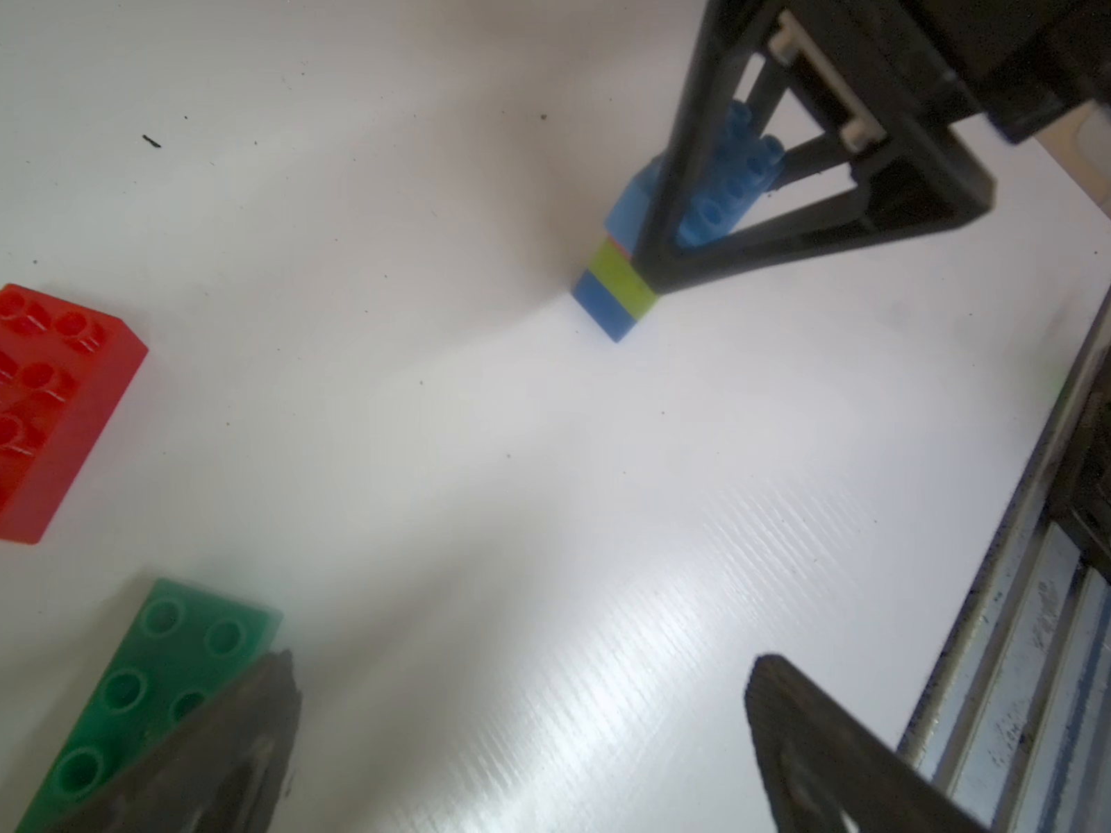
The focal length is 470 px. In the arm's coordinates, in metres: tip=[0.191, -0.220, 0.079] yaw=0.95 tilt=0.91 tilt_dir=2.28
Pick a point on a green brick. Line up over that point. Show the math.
Green brick: pixel (147, 677)
Going straight down, the gripper lands at: (463, 658)
Error right in the image ≈ -0.083 m
Error up in the image ≈ -0.001 m
Image right, in the arm's axes = (cos(yaw), sin(yaw)) = (cos(0.95), sin(0.95)) = (0.582, 0.813)
Image up, in the arm's axes = (-sin(yaw), cos(yaw)) = (-0.813, 0.582)
Move = error right · image right + error up · image up = -0.083 · (0.582, 0.813) + (-0.001) · (-0.813, 0.582) = (-0.047, -0.068) m
Target = tip + move = (0.191, -0.220) + (-0.047, -0.068) = (0.144, -0.288) m
Length of the move = √((-0.047)² + (-0.068)²) = 0.083 m
Lined up to begin with (within 0.02 m)? 0.083 ≥ 0.02, so no
